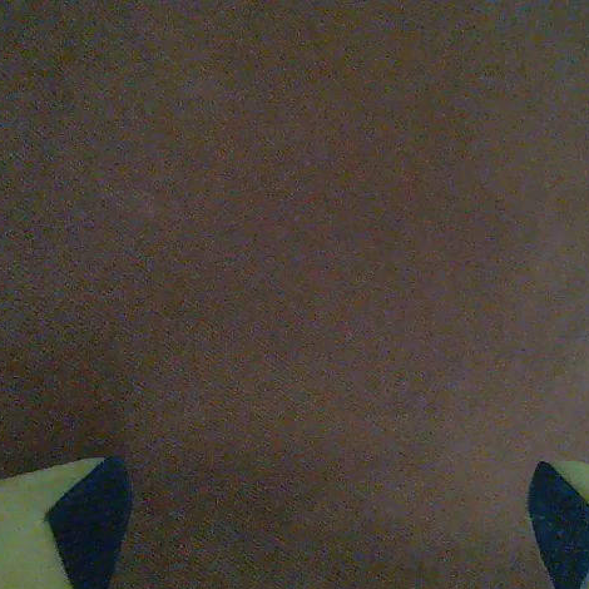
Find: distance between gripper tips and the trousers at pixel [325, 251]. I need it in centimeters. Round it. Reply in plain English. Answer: Distance from the claw tips to the trousers at pixel [325, 251] is estimated at 5 centimeters.
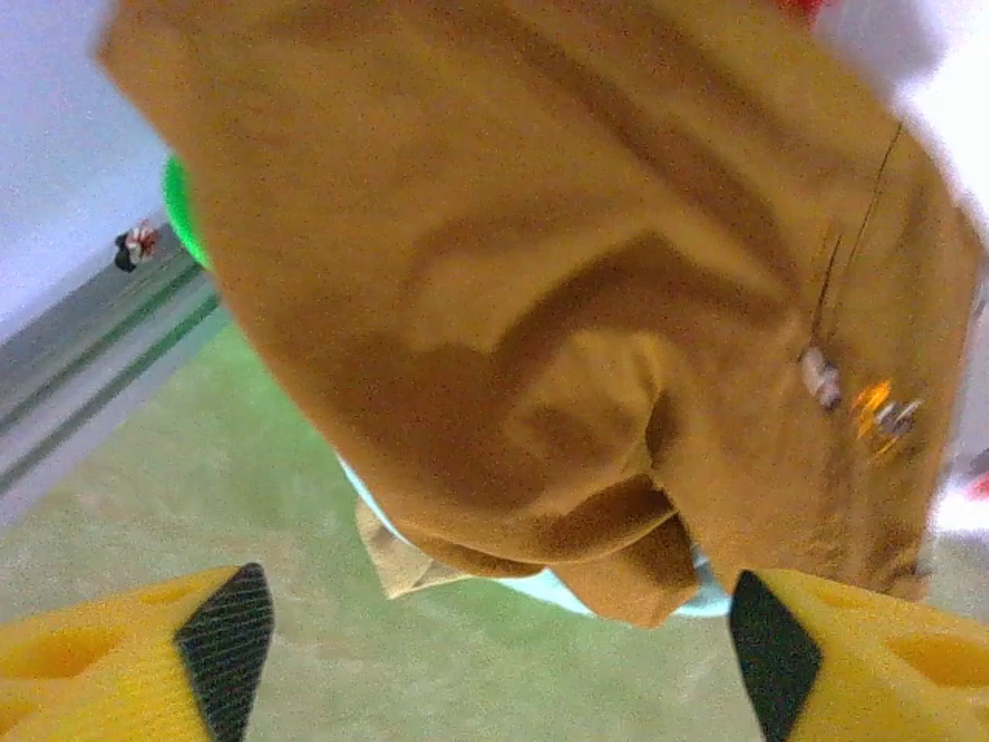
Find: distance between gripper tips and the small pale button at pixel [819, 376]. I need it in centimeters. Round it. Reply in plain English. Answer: Distance from the claw tips to the small pale button at pixel [819, 376] is estimated at 18 centimeters.
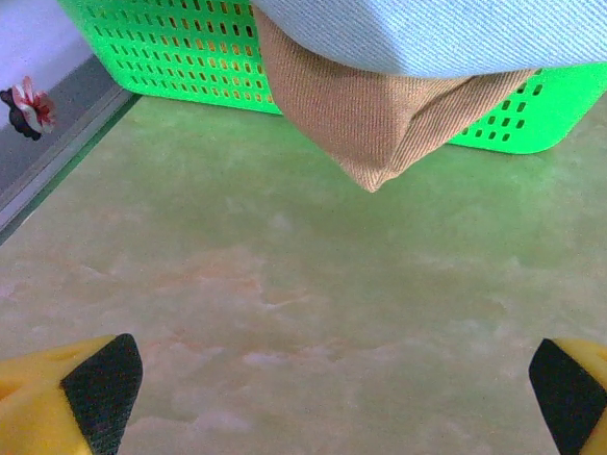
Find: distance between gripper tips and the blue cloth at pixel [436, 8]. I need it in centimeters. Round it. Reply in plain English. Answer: Distance from the claw tips to the blue cloth at pixel [436, 8] is estimated at 9 centimeters.
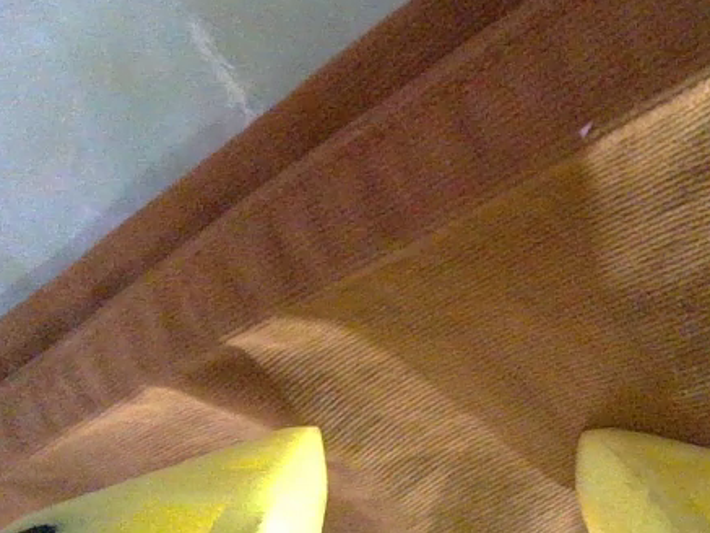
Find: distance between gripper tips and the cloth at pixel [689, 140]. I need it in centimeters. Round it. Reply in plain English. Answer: Distance from the claw tips to the cloth at pixel [689, 140] is estimated at 6 centimeters.
